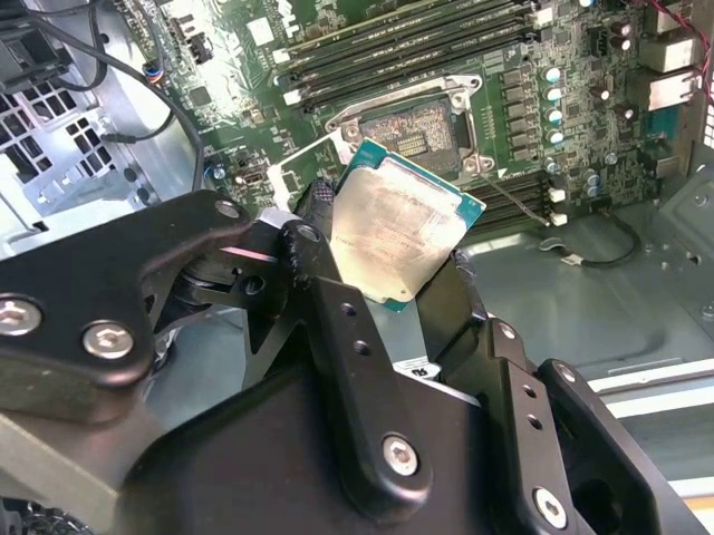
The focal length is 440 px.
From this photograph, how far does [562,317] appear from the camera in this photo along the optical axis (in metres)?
0.27

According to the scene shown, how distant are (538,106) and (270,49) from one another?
171 mm

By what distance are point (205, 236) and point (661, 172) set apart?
0.981ft

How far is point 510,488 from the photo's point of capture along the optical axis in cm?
6.8

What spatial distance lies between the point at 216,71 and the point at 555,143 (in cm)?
22.3

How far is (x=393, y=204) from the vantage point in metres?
0.14

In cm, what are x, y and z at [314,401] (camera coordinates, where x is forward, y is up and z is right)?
(7.1, -2.2, -0.7)

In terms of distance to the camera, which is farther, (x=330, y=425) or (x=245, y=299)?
(x=245, y=299)

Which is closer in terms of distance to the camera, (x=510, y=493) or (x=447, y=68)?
(x=510, y=493)

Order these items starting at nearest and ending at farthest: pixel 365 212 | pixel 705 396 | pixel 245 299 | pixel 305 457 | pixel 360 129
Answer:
1. pixel 305 457
2. pixel 245 299
3. pixel 365 212
4. pixel 705 396
5. pixel 360 129

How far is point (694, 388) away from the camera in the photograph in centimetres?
21.1

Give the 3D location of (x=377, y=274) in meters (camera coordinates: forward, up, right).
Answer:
(0.152, -0.003, 0.008)

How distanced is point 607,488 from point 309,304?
0.07 metres

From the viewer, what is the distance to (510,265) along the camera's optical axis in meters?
0.32

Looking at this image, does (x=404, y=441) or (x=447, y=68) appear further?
(x=447, y=68)

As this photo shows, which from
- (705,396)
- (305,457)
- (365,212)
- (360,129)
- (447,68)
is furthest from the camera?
(360,129)

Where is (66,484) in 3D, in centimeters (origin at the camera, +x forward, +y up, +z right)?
(5.4, -2.7, -3.6)

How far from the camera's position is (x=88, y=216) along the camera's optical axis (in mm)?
241

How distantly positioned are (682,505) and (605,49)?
0.26 meters

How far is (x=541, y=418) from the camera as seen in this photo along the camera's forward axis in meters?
0.09

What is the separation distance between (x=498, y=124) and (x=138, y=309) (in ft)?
0.90

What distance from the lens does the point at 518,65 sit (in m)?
0.27

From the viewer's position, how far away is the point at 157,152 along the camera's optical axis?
0.32m
